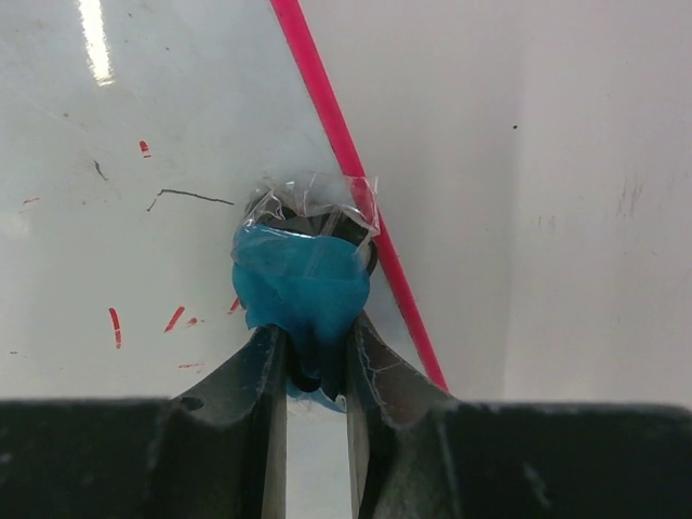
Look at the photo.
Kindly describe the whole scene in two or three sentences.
Two dark gripper fingers reach in from the bottom of the view and pinch a blue and black item that has clear, crinkled plastic at its upper end. Behind it is a whitish surface crossed by a slanted pink-red stripe. Short red and dark marks are scattered to the left of the stripe, and a bright reflection appears near the upper left.

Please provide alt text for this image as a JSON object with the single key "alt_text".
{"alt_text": "Dark gripper fingers pinching a blue and black item with clear plastic over a white surface with a pink-red stripe and scattered marks"}

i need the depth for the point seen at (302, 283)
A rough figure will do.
I'd say 119mm.

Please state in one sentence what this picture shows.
A dark two-fingered gripper holds a blue and black object with clear plastic at one end above a white, marked surface crossed by a pink-red line.

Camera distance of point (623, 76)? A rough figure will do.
The depth is 307mm.

